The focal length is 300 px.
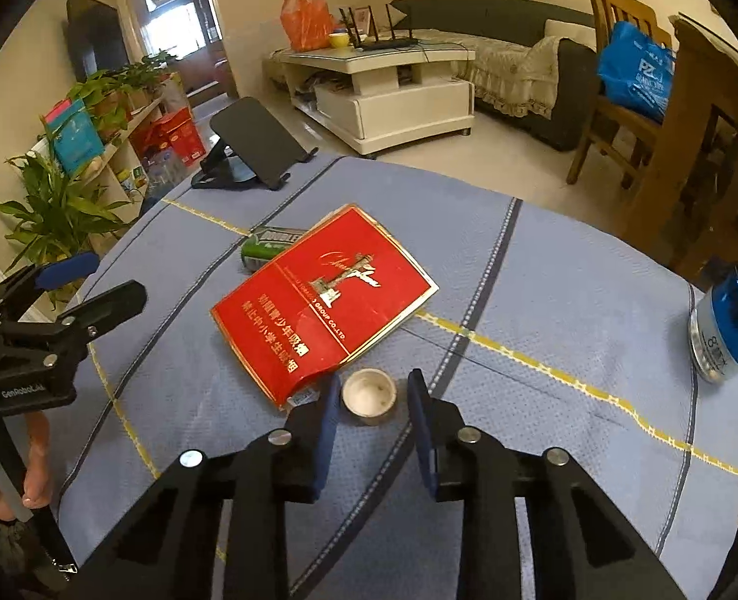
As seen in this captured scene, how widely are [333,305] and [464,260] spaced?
81mm

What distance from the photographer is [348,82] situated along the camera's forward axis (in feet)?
3.576

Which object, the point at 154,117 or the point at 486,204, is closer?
the point at 486,204

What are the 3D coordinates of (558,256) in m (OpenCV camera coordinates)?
(0.114, -0.026, 0.153)

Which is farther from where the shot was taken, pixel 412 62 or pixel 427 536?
pixel 412 62

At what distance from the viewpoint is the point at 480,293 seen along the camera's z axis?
147mm

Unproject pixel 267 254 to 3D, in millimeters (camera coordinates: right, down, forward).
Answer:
(-57, -26, 162)

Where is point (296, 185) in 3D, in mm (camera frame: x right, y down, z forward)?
(-62, -98, 236)

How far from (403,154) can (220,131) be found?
3.479ft

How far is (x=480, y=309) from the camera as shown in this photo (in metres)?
0.142

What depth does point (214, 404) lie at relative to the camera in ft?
0.425

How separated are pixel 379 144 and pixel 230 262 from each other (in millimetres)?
1081

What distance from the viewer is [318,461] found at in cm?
7.4

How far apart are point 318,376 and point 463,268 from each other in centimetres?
9.6

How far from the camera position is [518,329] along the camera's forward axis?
132mm

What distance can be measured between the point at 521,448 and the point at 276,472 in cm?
9.5

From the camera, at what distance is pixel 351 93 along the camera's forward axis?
98.7 centimetres

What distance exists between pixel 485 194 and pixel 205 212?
0.777 feet

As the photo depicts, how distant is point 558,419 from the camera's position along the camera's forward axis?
4.09 inches

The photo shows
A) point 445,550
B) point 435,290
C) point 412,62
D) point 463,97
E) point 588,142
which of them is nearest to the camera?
point 445,550

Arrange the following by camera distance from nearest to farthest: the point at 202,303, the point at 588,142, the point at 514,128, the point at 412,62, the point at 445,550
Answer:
the point at 445,550 → the point at 202,303 → the point at 588,142 → the point at 412,62 → the point at 514,128

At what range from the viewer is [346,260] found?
0.440ft

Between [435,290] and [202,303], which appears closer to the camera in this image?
[435,290]
